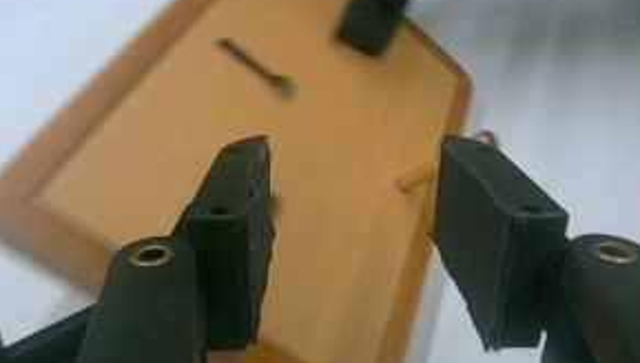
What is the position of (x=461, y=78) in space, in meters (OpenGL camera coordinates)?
(0.069, 0.050, -0.235)

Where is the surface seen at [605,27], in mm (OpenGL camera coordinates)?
(175, 94, -294)

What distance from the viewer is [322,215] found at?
0.165 m

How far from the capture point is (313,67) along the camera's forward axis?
188mm

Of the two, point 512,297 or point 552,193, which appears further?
point 552,193

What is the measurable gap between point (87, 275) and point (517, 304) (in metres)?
0.099

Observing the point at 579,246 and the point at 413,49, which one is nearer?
the point at 579,246

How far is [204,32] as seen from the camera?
167 millimetres

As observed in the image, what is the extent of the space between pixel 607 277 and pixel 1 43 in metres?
0.400

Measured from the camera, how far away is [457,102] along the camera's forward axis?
227mm

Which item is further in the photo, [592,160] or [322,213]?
[592,160]

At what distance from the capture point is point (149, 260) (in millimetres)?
77

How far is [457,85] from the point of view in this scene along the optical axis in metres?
0.232

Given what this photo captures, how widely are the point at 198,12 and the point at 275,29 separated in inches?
1.18

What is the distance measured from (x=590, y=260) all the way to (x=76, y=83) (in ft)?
1.006

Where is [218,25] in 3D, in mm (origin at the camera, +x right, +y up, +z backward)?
(-36, 55, -171)

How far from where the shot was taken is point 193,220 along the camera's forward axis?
0.254 feet

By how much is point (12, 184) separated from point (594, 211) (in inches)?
8.21

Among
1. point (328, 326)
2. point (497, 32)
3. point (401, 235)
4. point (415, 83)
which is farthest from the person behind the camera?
point (497, 32)

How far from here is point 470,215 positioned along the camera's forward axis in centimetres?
9.1

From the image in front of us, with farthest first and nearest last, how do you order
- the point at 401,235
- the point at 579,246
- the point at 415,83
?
the point at 415,83 > the point at 401,235 > the point at 579,246

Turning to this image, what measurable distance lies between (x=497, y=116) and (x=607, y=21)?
12.3cm

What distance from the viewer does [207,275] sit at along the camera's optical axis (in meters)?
0.080
